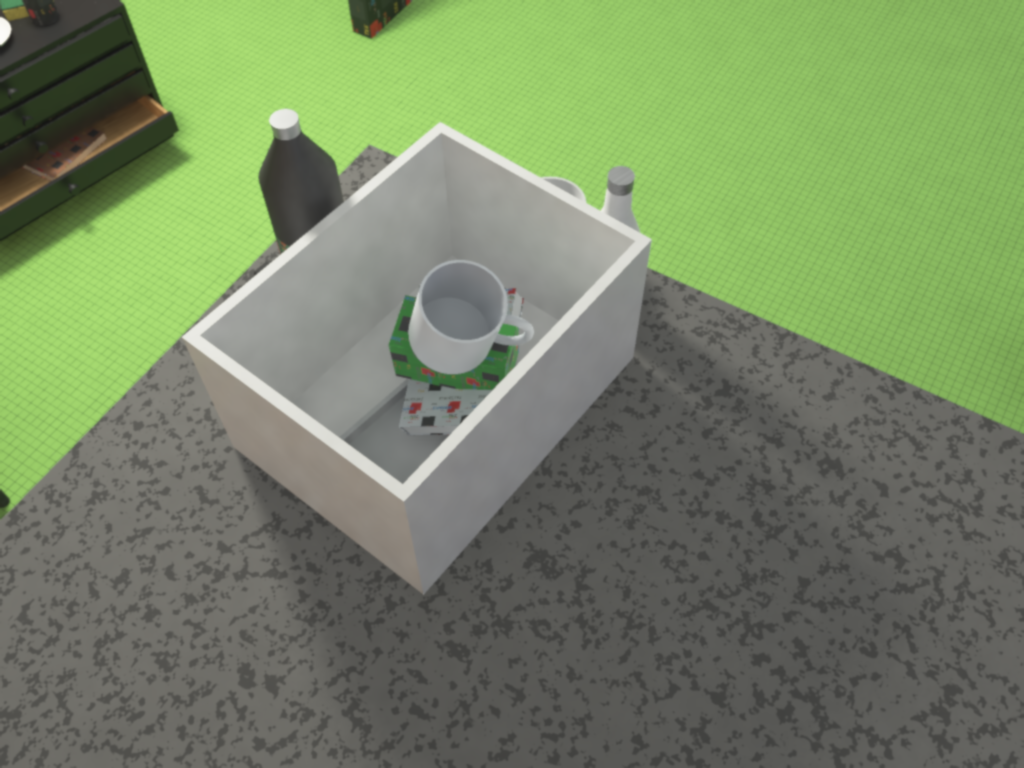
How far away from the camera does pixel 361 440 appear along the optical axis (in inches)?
47.08

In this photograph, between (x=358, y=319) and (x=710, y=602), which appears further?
(x=358, y=319)

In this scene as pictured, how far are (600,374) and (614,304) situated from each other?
0.121 metres

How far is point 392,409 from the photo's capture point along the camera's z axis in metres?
1.220

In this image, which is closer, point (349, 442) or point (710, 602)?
point (710, 602)

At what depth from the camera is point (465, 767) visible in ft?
3.259

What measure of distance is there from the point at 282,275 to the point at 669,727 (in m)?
0.616

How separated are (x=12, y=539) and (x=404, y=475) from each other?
17.50 inches

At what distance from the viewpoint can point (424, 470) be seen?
36.57 inches

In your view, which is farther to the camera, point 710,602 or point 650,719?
point 710,602

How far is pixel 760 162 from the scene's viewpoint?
271.5cm

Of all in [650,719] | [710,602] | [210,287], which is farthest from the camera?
[210,287]

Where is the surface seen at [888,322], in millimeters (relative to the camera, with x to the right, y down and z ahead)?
(901, -147, 2411)

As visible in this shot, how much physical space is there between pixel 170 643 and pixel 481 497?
0.363 metres

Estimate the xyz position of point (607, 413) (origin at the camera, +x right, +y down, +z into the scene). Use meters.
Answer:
(0.116, 0.036, 1.221)

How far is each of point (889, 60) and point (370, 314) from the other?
7.470 ft

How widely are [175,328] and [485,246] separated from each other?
1.371 m

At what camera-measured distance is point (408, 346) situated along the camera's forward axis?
110.8 centimetres

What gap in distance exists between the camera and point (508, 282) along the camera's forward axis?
131.3 centimetres

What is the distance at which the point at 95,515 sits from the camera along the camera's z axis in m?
1.150

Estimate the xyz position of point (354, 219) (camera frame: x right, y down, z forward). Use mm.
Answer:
(-177, -185, 1130)

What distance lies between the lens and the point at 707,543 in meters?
1.125

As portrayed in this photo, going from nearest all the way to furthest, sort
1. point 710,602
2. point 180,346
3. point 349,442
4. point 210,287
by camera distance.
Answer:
point 710,602
point 349,442
point 180,346
point 210,287
